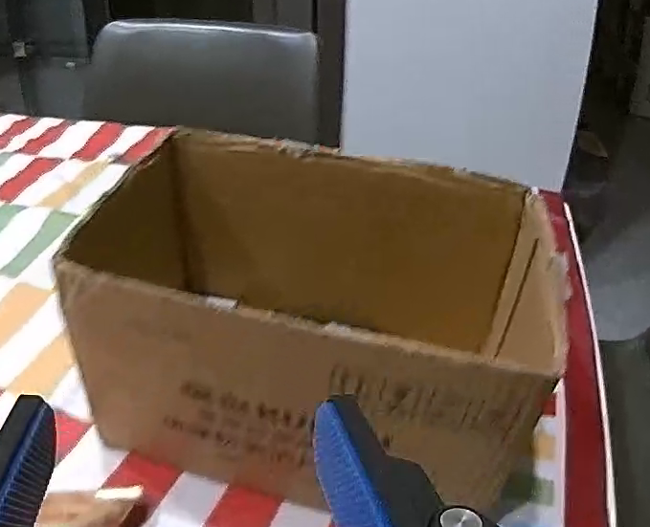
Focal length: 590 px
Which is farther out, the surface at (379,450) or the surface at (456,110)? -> The surface at (456,110), by depth.
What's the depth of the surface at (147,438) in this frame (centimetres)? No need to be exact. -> I'd estimate 32 centimetres.
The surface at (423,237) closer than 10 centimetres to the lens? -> No
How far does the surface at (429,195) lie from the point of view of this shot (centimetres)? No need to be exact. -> That's 34 centimetres.
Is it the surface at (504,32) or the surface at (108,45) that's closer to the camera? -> The surface at (108,45), by the look of it.
